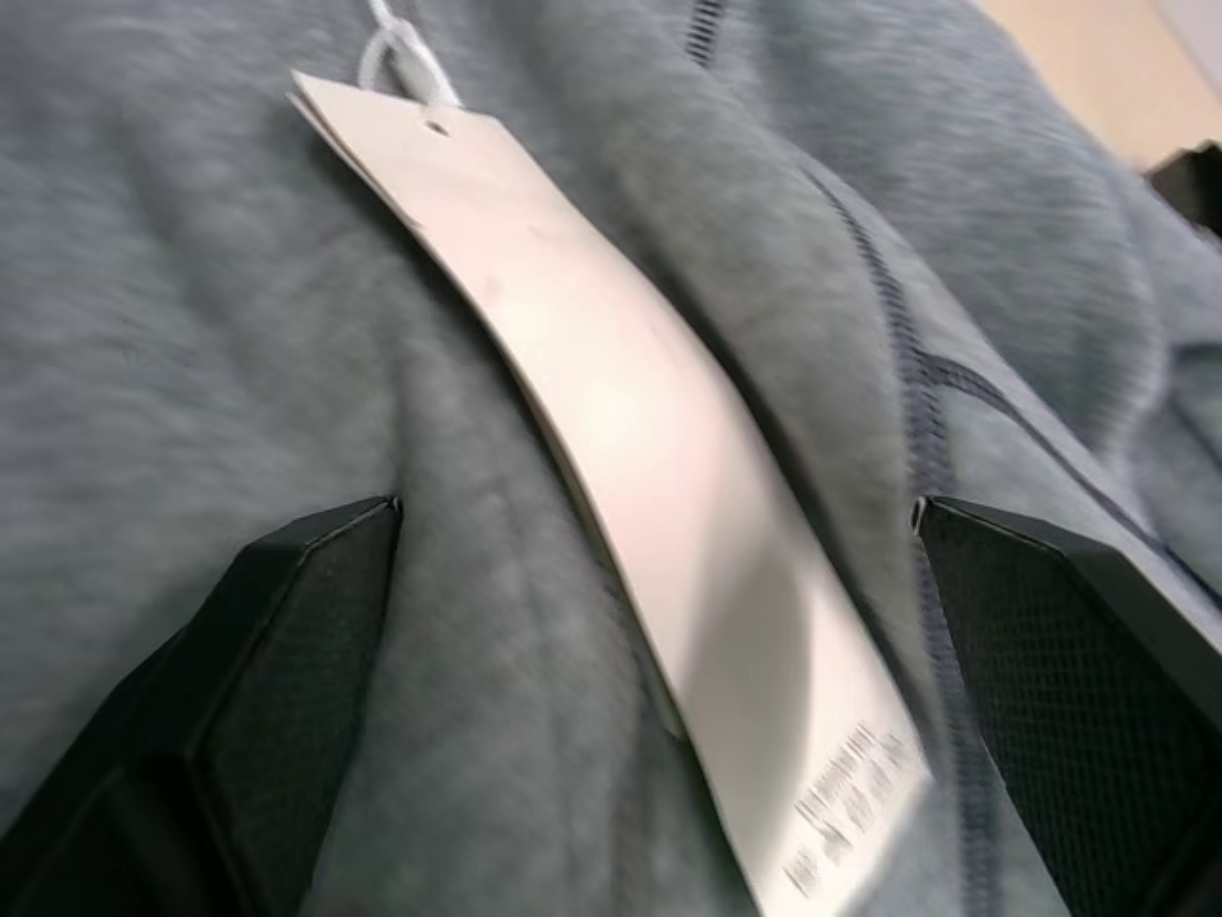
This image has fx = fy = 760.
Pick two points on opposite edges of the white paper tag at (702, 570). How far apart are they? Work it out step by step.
Physical size ≈ 13.3 cm
Edges: (435, 107), (876, 871)
Apparent size = √((876 − 435)² + (871 − 107)²) = 882 px
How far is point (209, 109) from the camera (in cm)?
11.0
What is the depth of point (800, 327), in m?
0.114
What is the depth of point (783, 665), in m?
0.103
